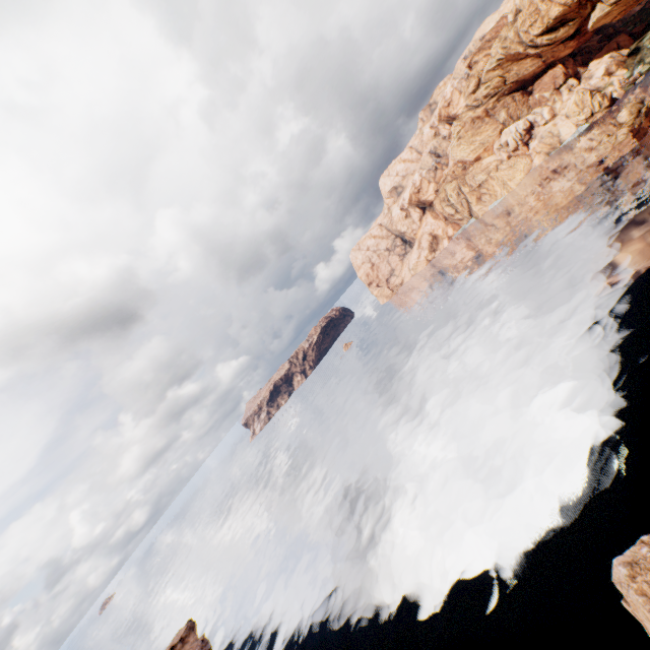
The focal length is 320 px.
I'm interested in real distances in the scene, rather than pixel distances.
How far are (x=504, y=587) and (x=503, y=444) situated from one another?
1359 cm

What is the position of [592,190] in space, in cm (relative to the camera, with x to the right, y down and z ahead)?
(4851, -2439, 5891)

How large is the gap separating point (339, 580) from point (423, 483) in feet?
54.3

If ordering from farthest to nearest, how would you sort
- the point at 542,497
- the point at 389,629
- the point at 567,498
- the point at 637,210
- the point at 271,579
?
the point at 271,579
the point at 637,210
the point at 389,629
the point at 542,497
the point at 567,498

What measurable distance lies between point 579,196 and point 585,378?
154 ft

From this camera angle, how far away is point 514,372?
138ft

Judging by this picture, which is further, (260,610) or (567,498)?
(260,610)

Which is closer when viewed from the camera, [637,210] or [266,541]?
[637,210]

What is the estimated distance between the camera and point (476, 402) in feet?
145

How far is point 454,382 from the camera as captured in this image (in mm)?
52375

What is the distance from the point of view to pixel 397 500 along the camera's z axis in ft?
143

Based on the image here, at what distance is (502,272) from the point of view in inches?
2616

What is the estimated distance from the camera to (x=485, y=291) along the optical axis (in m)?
66.5

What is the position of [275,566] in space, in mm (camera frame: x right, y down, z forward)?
(-8985, 43998, 59281)

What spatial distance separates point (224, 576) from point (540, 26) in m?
152

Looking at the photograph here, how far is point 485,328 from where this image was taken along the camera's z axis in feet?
184

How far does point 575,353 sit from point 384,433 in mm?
34003

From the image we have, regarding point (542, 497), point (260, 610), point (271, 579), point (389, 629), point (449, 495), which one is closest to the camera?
point (542, 497)

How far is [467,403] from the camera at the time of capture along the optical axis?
1794 inches

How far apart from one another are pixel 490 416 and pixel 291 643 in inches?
1498

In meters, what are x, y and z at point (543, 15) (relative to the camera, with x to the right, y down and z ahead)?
(52.61, -74.34, 78.12)

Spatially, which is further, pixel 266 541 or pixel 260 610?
pixel 266 541

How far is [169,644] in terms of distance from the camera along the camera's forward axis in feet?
250
